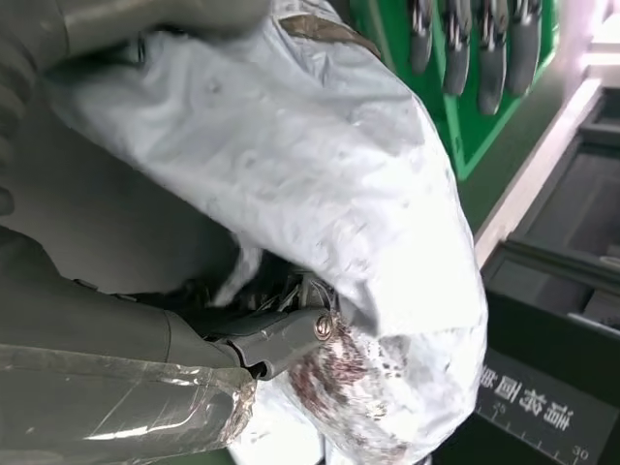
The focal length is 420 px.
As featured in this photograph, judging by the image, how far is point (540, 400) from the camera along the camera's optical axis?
0.283 meters

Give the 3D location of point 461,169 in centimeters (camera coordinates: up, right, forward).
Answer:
(7.4, 17.6, 49.2)

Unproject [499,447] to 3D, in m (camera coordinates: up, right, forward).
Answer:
(-0.140, 0.124, 0.273)

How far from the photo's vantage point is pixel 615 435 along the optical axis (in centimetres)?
25.7

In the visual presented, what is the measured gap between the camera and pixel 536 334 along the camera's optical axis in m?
0.312

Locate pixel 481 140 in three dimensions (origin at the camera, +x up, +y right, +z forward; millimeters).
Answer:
(112, 209, 517)

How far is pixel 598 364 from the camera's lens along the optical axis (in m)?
0.285

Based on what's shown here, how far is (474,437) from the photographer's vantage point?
0.923ft

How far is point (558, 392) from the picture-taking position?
0.282 m

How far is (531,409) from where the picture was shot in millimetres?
281

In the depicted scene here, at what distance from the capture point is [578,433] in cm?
26.4

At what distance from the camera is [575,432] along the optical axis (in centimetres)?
26.4
